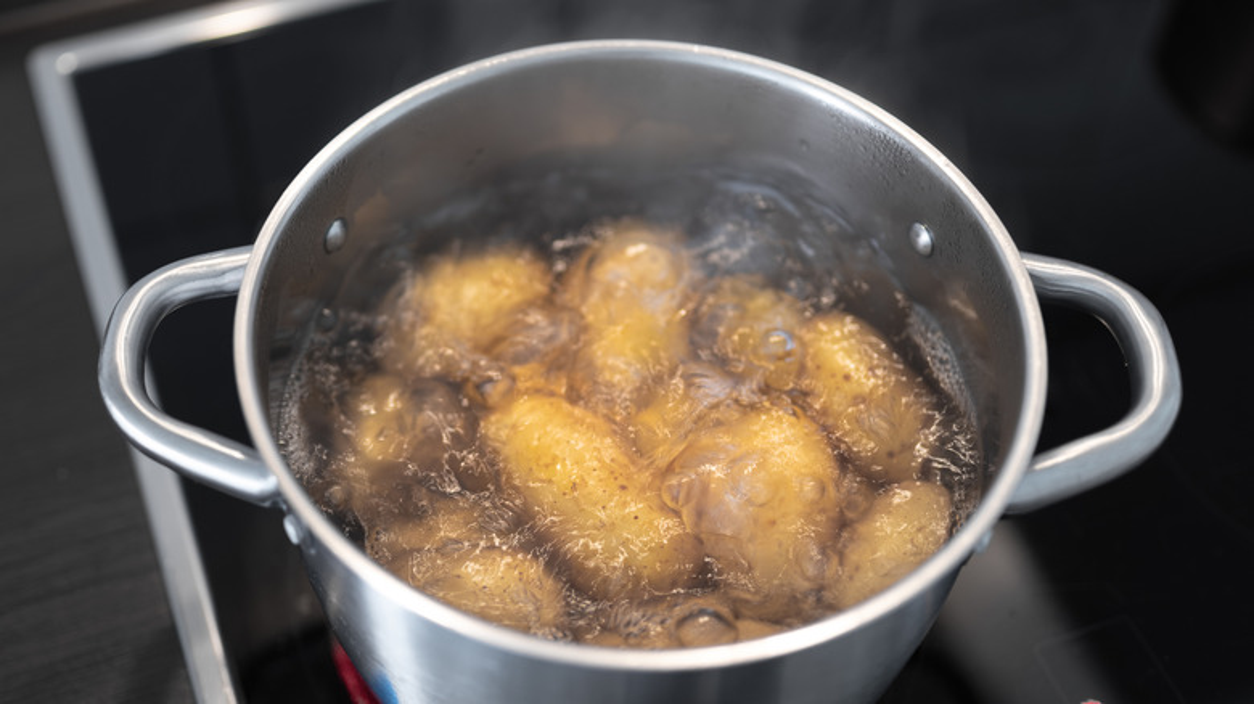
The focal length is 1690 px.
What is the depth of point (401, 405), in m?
0.542
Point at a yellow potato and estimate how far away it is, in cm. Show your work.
Location: (590, 499)
Endpoints: (505, 405), (674, 589)
Size in pixels = √((674 − 505)² + (589 − 405)²) = 250 px
Physical size ≈ 7.6 cm
Distance = focal length × physical size / size in pixels = 1690 × 7.6 / 250 = 51.4 cm
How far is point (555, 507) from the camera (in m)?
0.514
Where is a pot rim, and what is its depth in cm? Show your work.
Location: (639, 656)
Endpoints: (240, 328), (1037, 425)
Size in pixels = √((1037 − 240)² + (425 − 328)²) = 803 px
Physical size ≈ 20.5 cm
Distance = focal length × physical size / size in pixels = 1690 × 20.5 / 803 = 43.1 cm
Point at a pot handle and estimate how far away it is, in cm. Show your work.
Location: (132, 386)
Endpoints: (151, 274), (203, 482)
Size in pixels = √((203 − 151)² + (482 − 274)²) = 214 px
Physical size ≈ 5.8 cm
Distance = focal length × physical size / size in pixels = 1690 × 5.8 / 214 = 45.8 cm
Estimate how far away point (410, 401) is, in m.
0.542
